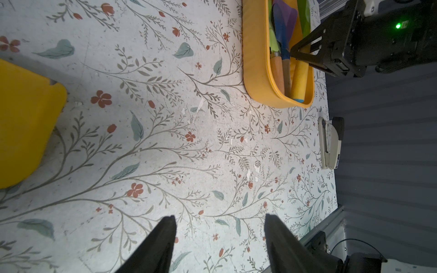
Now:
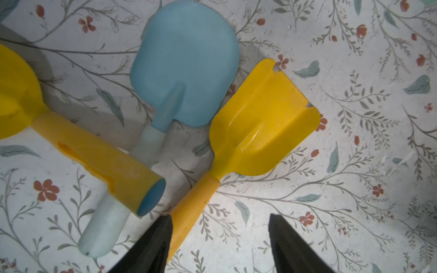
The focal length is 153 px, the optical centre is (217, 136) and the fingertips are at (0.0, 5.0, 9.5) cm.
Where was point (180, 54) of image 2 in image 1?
out of view
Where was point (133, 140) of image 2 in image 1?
out of view
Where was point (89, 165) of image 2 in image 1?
out of view
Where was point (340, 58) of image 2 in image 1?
[95, 34]
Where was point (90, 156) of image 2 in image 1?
out of view
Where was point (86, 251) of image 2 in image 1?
out of view
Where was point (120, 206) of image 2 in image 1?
out of view
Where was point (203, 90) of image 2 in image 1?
out of view
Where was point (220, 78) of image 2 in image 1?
out of view
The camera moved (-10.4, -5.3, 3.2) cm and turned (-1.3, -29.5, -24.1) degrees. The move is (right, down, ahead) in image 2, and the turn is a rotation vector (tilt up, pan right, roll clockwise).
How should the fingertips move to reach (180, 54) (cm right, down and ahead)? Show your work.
Match in image 1: out of view, so can't triangulate
Depth by eye ≈ 12.4 cm
Right of the camera ≈ -3.0 cm
Down from the camera ≈ -6.3 cm
Offset = (right, down, depth) − fingertips = (-3.0, -6.3, 12.4) − (0.0, 5.0, 9.5) = (-3.0, -11.3, 2.9) cm
Would the fingertips close on that exact spot? no
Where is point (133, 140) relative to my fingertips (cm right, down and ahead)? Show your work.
Match in image 1: out of view, so can't triangulate
Depth by eye ≈ 13.2 cm
Right of the camera = (x − centre x) × depth ÷ focal length = (133 − 217) × 13.2 ÷ 153 = -7.2 cm
Down from the camera = (y − centre y) × depth ÷ focal length = (140 − 136) × 13.2 ÷ 153 = 0.3 cm
Offset = (right, down, depth) − fingertips = (-7.2, 0.3, 13.2) − (0.0, 5.0, 9.5) = (-7.2, -4.7, 3.7) cm
Would the fingertips close on that exact spot? no
